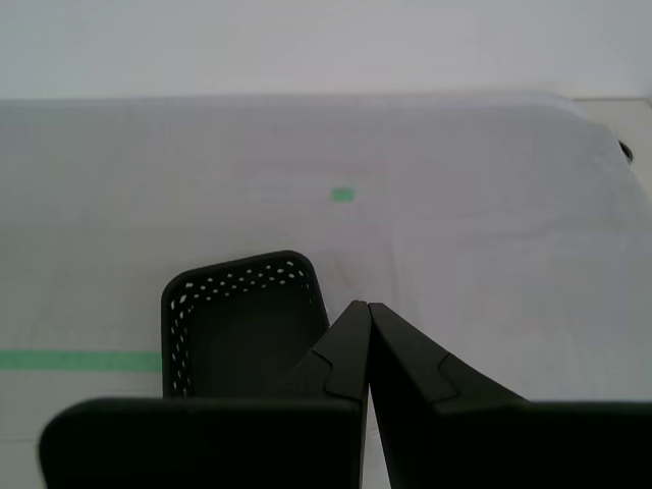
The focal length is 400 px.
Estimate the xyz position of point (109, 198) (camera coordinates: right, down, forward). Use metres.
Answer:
(-0.273, -0.060, 0.480)

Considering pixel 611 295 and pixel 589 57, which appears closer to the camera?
pixel 611 295

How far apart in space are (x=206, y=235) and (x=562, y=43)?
1.677ft

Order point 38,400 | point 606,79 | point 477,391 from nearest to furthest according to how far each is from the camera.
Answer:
1. point 477,391
2. point 38,400
3. point 606,79

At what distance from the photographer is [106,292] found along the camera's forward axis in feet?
1.347

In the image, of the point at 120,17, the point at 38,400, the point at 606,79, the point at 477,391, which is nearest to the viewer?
the point at 477,391

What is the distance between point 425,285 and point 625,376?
194 mm

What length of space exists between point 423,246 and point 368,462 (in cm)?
22.2

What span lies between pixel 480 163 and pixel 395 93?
0.167 m

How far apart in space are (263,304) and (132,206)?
0.213m

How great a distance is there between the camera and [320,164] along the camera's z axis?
507mm

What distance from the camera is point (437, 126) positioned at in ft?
1.797

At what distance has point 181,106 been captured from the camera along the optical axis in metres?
0.574

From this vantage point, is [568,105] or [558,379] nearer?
[558,379]

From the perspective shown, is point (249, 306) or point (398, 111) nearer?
point (249, 306)

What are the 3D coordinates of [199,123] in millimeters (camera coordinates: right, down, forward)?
(-187, -173, 553)

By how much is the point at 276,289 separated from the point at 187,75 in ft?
1.121

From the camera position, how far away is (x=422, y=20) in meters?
0.487

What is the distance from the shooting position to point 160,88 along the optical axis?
1.824 ft

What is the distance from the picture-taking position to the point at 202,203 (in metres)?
0.474

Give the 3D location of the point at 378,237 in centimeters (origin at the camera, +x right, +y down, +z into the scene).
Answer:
(5.1, -1.0, 44.3)

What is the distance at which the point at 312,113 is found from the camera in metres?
0.565

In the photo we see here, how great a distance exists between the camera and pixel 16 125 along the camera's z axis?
0.554 metres
